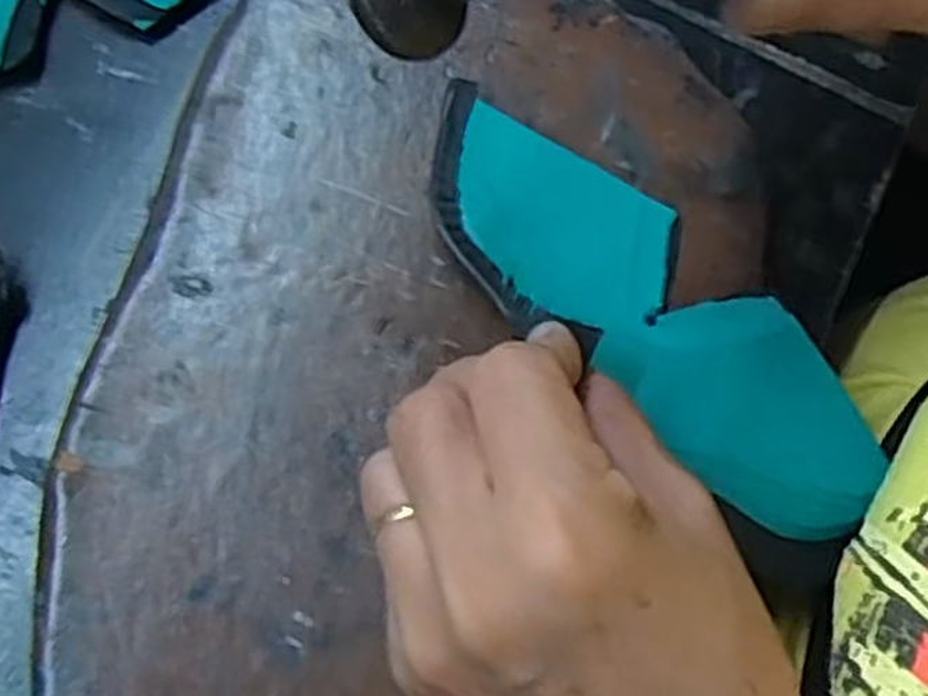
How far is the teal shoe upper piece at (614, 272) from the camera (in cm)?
26.9
